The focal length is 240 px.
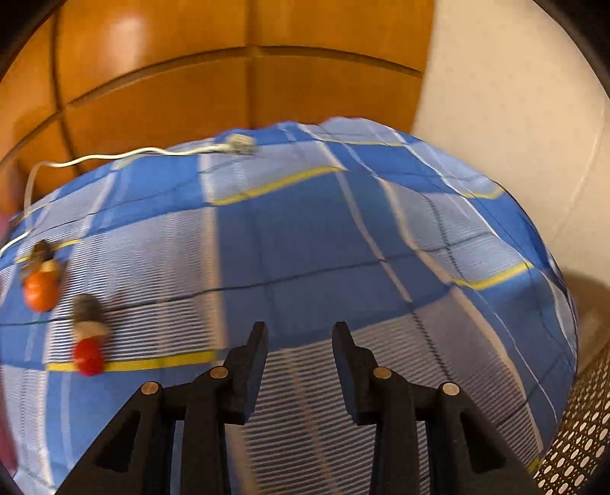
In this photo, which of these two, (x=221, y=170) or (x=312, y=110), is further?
(x=312, y=110)

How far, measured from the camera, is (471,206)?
0.263 metres

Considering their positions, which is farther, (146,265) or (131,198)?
(131,198)

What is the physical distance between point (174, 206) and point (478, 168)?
53.1 centimetres

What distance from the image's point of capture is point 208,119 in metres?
0.342

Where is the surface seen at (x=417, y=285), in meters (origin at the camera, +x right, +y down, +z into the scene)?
(0.092, 0.015, 0.168)

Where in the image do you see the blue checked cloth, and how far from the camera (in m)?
(305, 248), 0.189 m

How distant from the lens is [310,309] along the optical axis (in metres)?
0.152

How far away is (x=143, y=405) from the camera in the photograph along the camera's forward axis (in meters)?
0.053

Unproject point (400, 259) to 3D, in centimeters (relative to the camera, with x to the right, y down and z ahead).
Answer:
(8.4, -0.5, 18.6)

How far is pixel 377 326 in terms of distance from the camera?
146 mm

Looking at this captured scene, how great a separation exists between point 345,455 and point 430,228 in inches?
7.85

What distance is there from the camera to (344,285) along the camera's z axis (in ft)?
0.547

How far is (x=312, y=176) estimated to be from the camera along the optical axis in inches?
8.63

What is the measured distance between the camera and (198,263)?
172 millimetres

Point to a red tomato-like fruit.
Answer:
(88, 356)

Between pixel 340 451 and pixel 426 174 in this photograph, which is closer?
pixel 340 451

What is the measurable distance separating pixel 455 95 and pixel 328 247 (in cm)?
48.9
